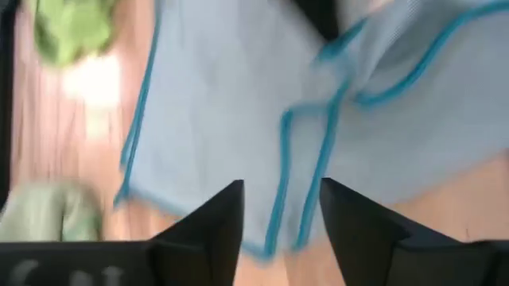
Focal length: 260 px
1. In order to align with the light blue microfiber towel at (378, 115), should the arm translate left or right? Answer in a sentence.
The light blue microfiber towel at (378, 115) lies to the gripper's right.
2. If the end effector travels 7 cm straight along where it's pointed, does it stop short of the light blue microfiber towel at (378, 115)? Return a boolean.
false
